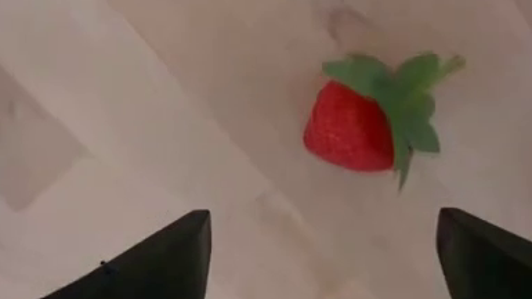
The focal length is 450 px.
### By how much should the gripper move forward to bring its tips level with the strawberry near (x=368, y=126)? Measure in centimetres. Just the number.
1.6

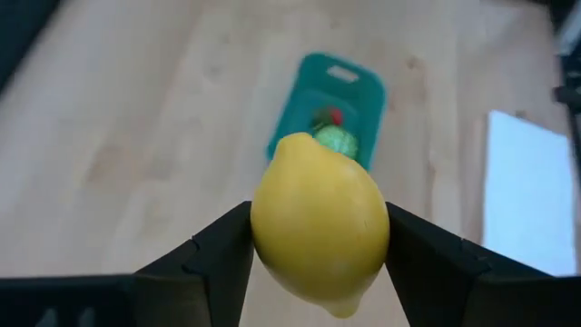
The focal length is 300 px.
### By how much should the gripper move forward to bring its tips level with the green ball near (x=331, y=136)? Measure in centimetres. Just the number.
20.7

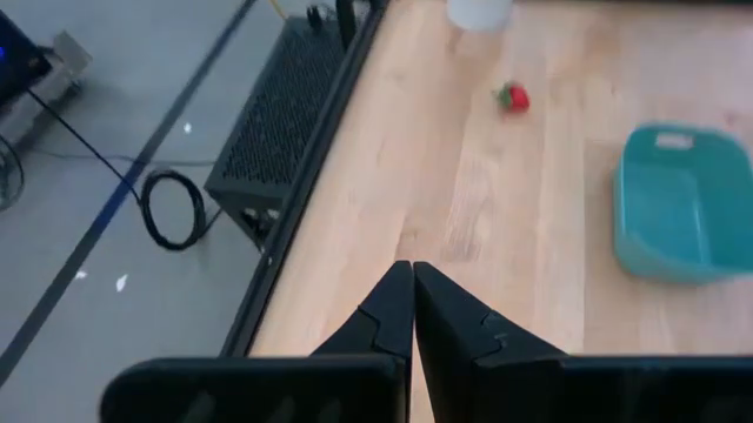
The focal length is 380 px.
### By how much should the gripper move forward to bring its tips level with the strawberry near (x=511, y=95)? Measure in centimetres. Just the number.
39.6

